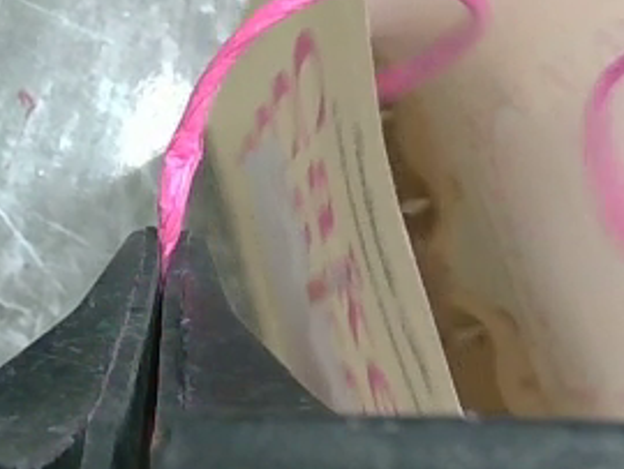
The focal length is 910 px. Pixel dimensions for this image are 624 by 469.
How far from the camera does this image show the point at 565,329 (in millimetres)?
360

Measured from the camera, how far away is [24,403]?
0.08m

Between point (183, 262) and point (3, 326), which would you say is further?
point (3, 326)

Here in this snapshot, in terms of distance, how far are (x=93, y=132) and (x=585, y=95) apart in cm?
22.6

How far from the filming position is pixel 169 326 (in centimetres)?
10.1

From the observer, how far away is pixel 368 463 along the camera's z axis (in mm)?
34

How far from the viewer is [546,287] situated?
0.37 meters

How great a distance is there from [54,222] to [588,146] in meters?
0.23

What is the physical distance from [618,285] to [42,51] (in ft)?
0.91

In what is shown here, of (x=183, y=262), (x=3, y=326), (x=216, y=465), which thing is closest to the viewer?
(x=216, y=465)

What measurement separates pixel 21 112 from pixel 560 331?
255 mm

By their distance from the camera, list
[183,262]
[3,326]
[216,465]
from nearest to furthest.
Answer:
[216,465] → [183,262] → [3,326]

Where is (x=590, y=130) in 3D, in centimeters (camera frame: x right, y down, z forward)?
(9.7, -3.7, 32.9)

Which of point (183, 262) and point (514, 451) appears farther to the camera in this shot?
point (183, 262)

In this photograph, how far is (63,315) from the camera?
405 mm

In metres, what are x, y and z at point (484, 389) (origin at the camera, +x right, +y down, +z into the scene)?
(0.071, 0.064, 0.399)

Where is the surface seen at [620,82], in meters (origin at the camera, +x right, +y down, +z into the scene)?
(0.102, -0.051, 0.312)

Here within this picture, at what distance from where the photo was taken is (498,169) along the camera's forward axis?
0.38m

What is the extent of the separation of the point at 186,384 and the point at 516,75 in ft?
0.95

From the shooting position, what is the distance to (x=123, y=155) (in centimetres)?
43.5

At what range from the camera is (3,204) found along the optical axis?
1.322ft

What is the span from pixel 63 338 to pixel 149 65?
1.227ft
